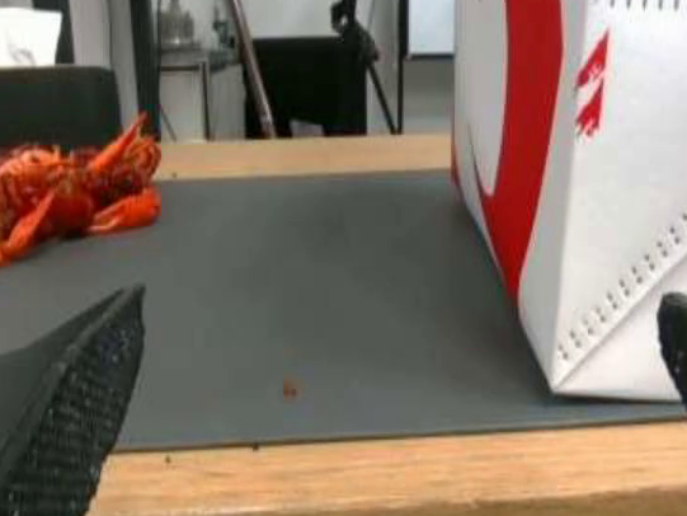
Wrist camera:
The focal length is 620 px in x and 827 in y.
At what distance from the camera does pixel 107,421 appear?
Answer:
around 10.3 cm
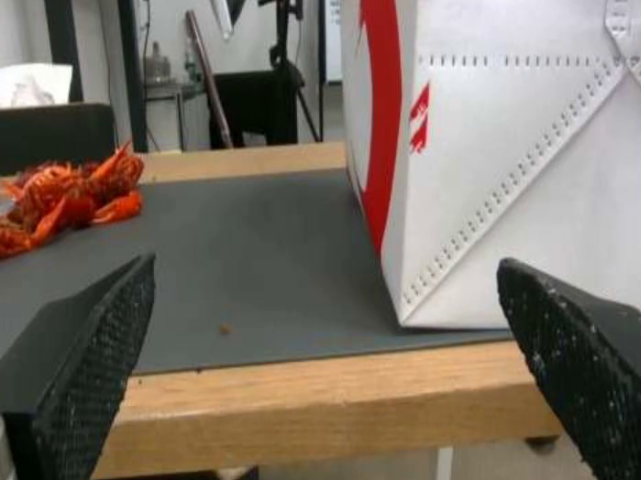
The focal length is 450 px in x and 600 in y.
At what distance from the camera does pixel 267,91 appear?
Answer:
around 262.8 cm
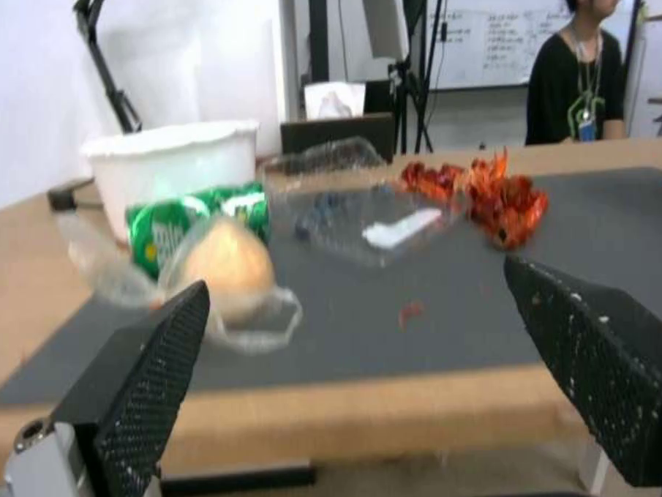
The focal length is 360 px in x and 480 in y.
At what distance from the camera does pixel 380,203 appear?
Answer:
around 49.7 cm
